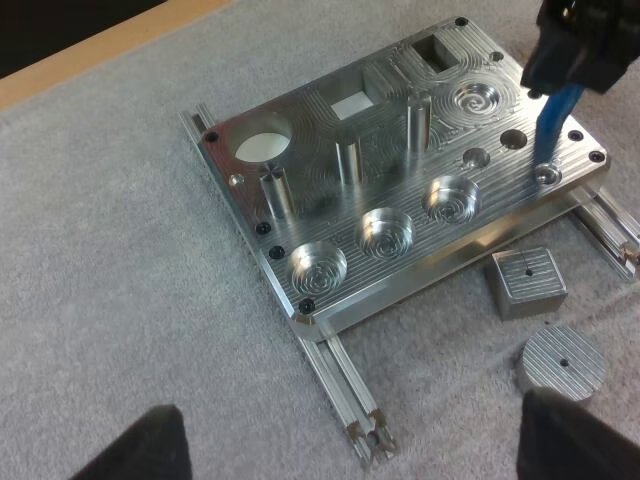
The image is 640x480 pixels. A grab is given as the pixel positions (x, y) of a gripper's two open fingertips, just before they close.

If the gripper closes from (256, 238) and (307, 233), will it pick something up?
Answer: No

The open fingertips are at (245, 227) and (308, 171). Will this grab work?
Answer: Yes

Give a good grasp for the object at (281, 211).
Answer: [[251, 207], [307, 190]]

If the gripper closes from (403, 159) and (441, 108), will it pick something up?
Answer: Yes

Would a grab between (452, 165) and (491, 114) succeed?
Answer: No

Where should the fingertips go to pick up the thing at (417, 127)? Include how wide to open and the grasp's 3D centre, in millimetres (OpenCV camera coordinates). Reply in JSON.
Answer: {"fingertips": [[378, 134], [456, 130]], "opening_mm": 54, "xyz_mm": [59, -83, 426]}

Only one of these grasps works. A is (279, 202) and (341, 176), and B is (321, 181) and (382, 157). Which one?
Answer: B

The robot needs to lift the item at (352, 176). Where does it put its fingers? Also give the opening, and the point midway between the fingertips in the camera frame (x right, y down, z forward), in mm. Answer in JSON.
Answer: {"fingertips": [[324, 169], [376, 161]], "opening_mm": 36, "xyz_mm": [12, -59, 419]}

